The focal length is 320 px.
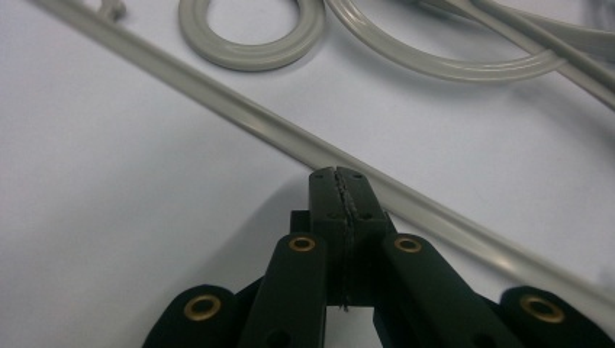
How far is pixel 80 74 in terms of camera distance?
0.418ft

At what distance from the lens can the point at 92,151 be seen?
115 mm

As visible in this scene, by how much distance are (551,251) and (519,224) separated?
0.048ft

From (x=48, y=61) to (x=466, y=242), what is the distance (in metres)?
0.17

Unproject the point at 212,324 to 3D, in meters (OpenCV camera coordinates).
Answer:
(-0.015, 0.024, 0.050)

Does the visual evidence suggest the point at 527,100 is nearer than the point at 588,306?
No

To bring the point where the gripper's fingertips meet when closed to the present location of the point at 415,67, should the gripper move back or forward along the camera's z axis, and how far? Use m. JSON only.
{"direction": "forward", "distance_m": 0.026}

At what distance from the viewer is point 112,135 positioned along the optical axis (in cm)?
11.8

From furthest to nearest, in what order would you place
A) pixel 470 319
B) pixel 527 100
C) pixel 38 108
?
pixel 527 100, pixel 38 108, pixel 470 319

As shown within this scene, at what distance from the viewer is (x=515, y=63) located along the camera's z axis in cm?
13.7

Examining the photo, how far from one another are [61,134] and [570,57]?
0.21 m

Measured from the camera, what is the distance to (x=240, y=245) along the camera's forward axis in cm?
10.8

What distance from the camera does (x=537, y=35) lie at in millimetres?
140

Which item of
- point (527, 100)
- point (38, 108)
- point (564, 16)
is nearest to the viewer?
point (38, 108)

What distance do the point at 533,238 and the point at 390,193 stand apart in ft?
0.21

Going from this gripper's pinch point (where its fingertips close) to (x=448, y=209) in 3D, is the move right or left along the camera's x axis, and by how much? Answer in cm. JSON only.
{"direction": "right", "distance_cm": 4.5}

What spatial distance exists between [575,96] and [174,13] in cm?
19.7

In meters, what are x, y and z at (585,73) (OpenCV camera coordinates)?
(0.124, -0.045, 0.140)

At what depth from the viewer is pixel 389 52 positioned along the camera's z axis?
5.59 inches

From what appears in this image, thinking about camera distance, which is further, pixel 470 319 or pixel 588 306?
pixel 588 306

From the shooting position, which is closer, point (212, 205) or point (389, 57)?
point (212, 205)

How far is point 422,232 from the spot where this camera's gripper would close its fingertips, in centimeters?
3.2

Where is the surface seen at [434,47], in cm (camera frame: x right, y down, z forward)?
(6.3, -6.3, 15.6)

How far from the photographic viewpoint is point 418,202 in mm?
115

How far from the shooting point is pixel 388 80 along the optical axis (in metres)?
0.14

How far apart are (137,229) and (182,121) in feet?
0.15

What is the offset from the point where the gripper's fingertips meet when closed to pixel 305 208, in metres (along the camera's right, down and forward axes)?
(-0.010, 0.005, 0.001)
